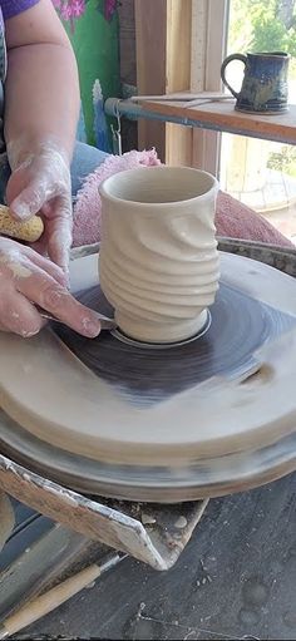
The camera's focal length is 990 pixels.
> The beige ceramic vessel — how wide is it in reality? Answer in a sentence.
To fit around the beige ceramic vessel, the fingers should spread 0.10 m.
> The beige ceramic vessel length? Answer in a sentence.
The actual length of the beige ceramic vessel is close to 0.15 m.
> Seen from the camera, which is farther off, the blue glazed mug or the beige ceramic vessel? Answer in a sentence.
For the blue glazed mug versus the beige ceramic vessel, the deeper object is the blue glazed mug.
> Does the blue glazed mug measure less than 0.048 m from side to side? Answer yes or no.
no
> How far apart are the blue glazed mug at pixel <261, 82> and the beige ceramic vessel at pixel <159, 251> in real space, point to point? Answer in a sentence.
The segment joining the blue glazed mug at pixel <261, 82> and the beige ceramic vessel at pixel <159, 251> has a length of 0.79 m.
